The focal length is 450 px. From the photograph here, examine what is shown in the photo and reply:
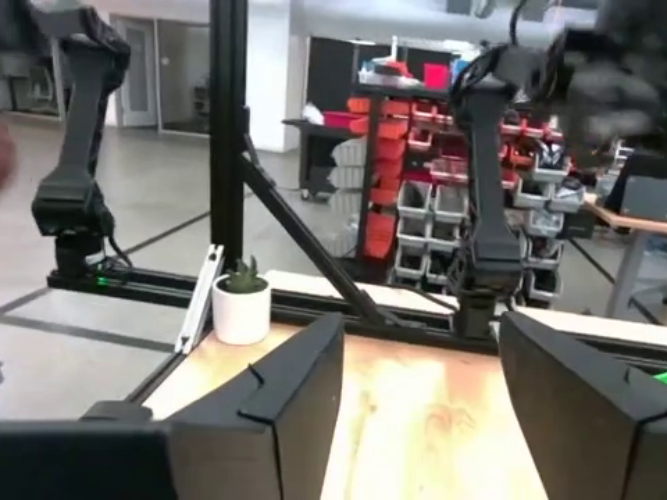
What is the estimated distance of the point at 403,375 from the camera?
0.559 m

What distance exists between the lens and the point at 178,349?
1.914 feet

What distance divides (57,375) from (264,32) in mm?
4551

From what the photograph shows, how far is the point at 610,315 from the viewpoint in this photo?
2.383 metres

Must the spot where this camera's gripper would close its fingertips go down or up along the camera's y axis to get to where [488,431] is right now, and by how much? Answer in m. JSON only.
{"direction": "down", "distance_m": 0.176}

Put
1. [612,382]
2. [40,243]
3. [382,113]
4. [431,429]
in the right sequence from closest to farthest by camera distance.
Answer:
[612,382]
[431,429]
[382,113]
[40,243]

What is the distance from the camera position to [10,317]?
7.566 ft

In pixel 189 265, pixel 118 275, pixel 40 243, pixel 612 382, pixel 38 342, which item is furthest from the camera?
pixel 40 243

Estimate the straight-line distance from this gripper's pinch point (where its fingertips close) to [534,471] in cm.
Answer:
40.7

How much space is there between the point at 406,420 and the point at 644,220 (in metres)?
1.964

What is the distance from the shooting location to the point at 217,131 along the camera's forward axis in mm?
590

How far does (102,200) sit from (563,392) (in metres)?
0.753

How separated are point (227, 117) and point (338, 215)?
8.003ft

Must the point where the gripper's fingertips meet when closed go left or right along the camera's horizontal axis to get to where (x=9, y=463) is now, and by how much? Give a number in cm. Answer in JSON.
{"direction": "left", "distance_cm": 4.7}

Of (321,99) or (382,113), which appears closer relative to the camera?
(382,113)

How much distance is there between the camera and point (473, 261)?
1.894 ft

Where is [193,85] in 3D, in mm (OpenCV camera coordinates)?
(-1624, -1938, 5476)

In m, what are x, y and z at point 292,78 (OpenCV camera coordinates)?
(-0.464, -2.007, 5.342)

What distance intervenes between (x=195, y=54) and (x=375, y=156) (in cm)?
373.8

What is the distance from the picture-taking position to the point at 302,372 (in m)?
0.073

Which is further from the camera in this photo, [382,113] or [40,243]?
[40,243]

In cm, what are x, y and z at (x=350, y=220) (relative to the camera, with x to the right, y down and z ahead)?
(11.8, -18.9, 286.9)

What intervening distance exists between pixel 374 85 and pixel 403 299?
1.988m

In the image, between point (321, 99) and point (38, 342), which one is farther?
point (321, 99)

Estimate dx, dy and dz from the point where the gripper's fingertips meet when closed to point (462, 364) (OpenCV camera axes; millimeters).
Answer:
(152, 135, 482)

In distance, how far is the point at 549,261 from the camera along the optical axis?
6.919ft

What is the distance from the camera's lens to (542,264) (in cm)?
211.6
